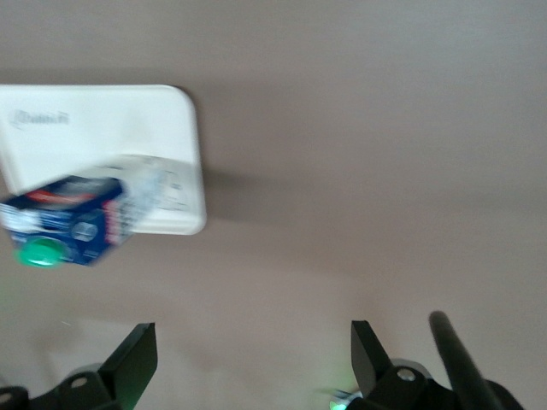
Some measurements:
> What horizontal-and-vertical displacement aligns the gripper with the milk @ (73,220)?
Slide 16.9 cm to the left and 3.1 cm up.
> How far forward is the milk @ (73,220), measured from the fingertips along where the gripper points?
13.6 cm from the fingertips.
